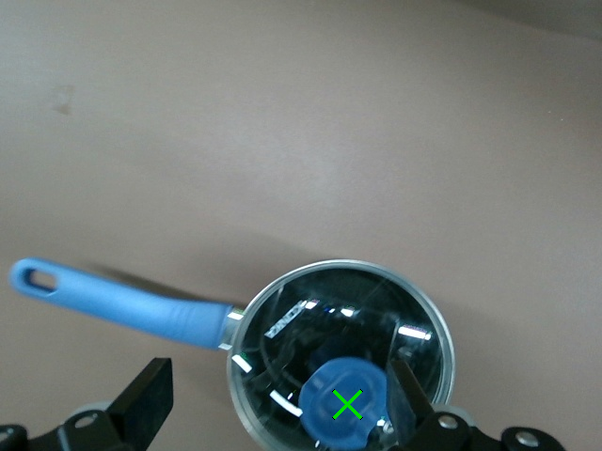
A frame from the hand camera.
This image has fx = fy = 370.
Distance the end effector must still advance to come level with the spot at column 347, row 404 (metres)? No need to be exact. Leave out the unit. 0.06
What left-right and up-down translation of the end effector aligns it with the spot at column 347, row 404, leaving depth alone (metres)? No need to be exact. right by 0.04 / down by 0.06
